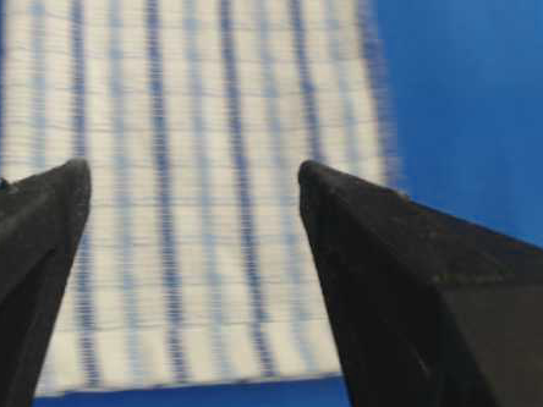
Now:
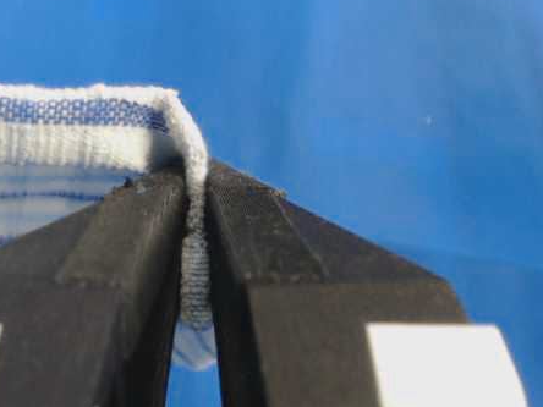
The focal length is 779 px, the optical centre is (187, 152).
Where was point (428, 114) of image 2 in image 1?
out of view
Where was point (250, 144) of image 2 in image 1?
out of view
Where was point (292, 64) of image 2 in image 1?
out of view
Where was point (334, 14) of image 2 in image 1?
out of view
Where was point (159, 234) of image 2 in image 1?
on the gripper
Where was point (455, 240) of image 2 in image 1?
out of view
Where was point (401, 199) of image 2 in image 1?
out of view
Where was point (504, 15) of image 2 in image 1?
out of view
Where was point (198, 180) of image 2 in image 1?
moved
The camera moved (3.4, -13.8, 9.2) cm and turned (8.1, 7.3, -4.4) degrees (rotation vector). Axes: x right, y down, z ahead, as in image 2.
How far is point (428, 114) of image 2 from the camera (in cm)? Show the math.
Match in image 1: out of view, so can't triangulate
Depth ~ 34.0 cm
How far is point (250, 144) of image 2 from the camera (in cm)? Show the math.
Match in image 1: out of view, so can't triangulate
Depth ~ 30.4 cm
